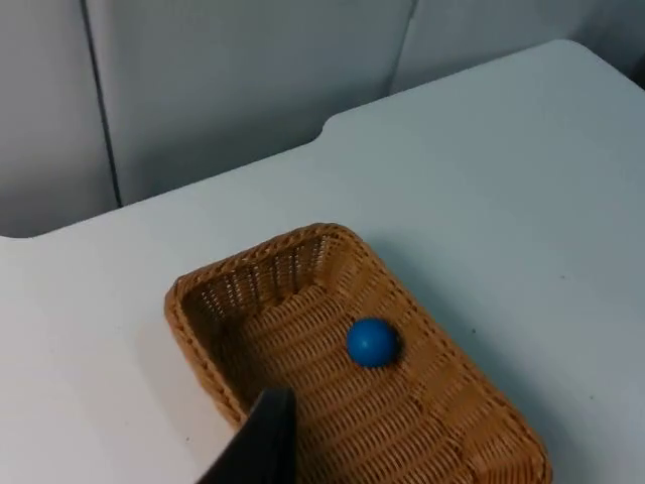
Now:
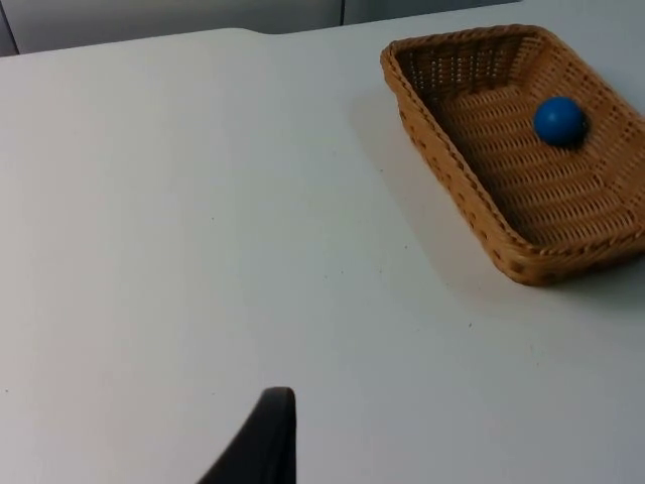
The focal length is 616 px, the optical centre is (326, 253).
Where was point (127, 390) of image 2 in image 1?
out of view
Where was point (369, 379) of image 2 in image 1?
out of view
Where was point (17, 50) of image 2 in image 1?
out of view
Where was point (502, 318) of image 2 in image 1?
out of view
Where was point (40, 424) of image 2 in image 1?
out of view
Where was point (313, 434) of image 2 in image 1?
out of view
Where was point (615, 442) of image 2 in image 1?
out of view
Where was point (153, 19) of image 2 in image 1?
out of view
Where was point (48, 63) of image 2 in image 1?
out of view
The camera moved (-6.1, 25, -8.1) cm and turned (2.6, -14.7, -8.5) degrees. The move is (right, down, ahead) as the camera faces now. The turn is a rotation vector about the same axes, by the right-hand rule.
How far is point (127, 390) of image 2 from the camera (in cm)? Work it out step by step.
Same point in image 1: out of view, so can't triangulate
Depth by eye ~ 42.8 cm
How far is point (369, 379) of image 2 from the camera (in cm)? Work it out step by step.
Same point in image 1: out of view, so can't triangulate
Depth by eye ~ 44.3 cm
